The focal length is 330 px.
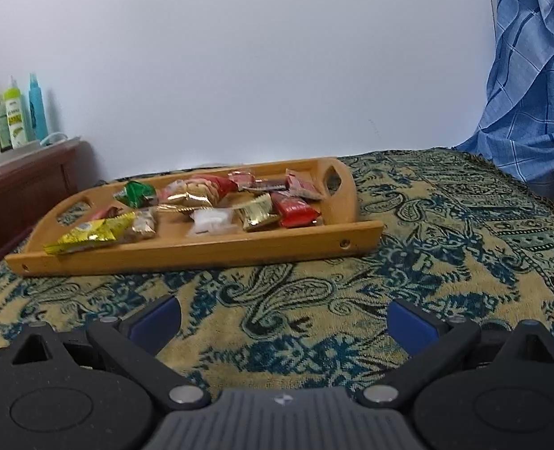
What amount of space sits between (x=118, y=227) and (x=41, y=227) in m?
0.134

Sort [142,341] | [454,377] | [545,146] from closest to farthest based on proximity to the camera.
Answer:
[454,377]
[142,341]
[545,146]

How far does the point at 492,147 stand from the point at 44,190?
37.19 inches

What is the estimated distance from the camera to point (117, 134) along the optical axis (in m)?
0.729

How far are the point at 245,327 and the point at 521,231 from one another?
0.275 metres

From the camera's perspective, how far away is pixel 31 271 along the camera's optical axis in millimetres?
280

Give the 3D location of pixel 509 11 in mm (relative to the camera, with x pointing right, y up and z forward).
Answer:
(496, 456, 470)

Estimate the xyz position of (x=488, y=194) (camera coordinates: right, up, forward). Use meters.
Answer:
(0.276, 0.039, 0.371)

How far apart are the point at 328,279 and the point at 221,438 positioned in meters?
0.199

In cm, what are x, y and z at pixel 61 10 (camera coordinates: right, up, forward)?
(-57.0, 55.5, 59.5)

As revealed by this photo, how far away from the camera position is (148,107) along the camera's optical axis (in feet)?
2.303

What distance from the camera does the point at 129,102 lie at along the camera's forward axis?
697 mm

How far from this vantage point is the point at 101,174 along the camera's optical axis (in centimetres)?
77.3

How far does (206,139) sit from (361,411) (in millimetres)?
731

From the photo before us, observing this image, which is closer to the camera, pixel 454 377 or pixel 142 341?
pixel 454 377

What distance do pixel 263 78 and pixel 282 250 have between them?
524mm

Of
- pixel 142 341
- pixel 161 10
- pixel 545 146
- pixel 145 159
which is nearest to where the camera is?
pixel 142 341

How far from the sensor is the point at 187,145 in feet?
2.407

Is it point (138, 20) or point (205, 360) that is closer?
point (205, 360)

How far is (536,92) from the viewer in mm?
496

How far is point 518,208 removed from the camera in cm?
31.8

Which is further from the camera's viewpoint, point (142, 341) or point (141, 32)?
point (141, 32)

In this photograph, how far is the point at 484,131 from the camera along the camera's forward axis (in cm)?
61.2
